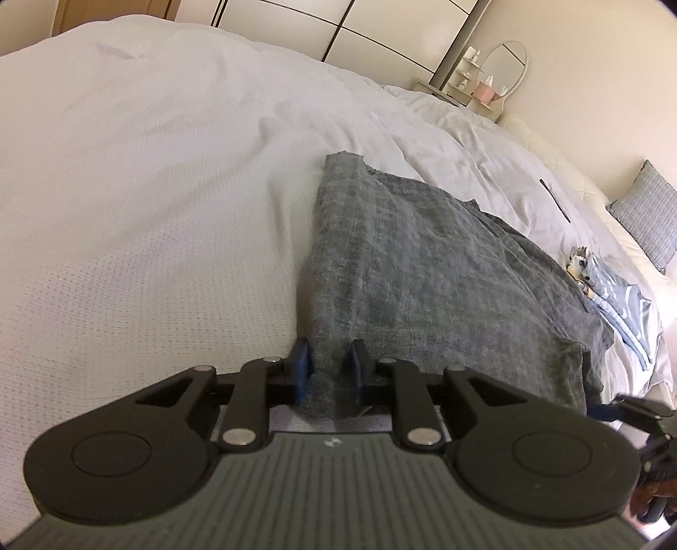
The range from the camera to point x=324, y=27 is 1945 millimetres.
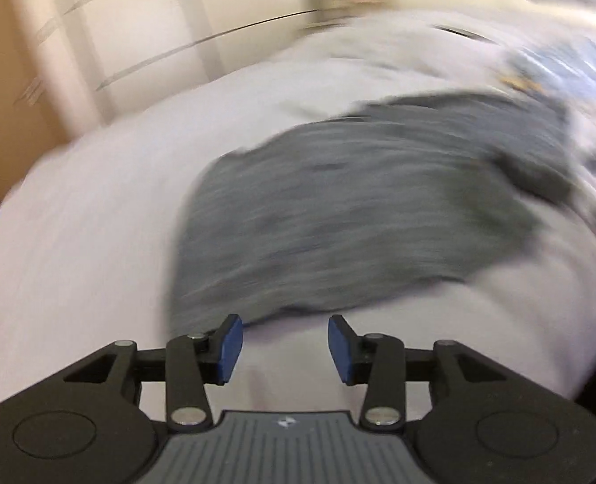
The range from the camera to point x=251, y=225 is 296 millimetres.
